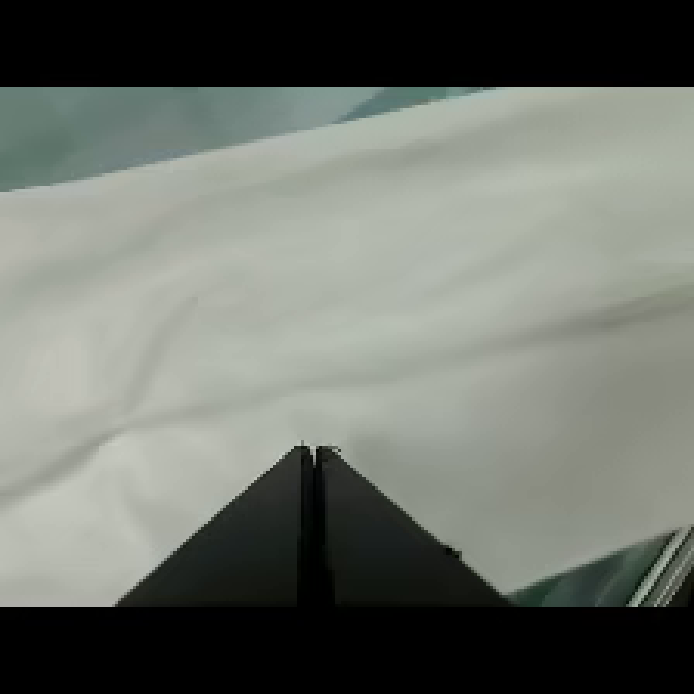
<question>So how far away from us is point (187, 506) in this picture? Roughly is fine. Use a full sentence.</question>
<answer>Point (187, 506) appears at a camera distance of 27 cm.</answer>
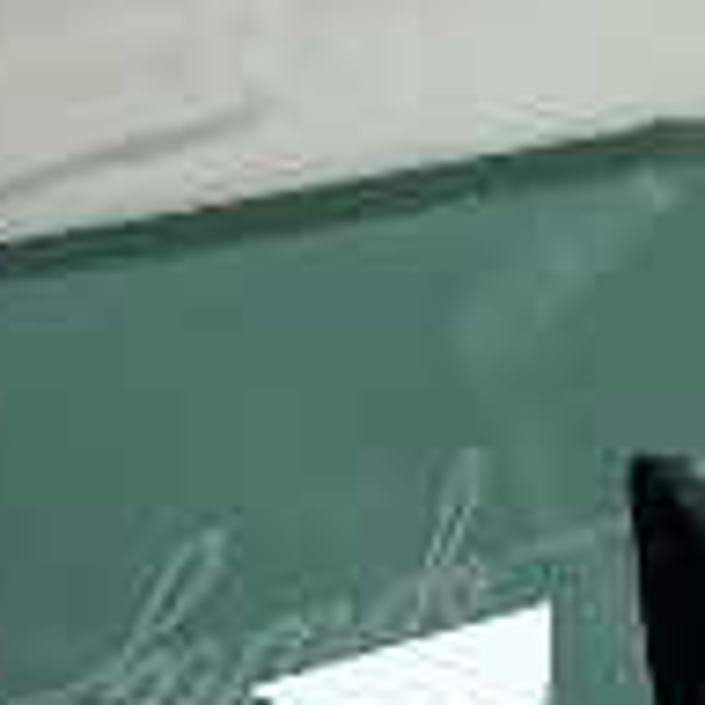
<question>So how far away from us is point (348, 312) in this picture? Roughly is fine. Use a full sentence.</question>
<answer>Point (348, 312) appears at a camera distance of 34 cm.</answer>
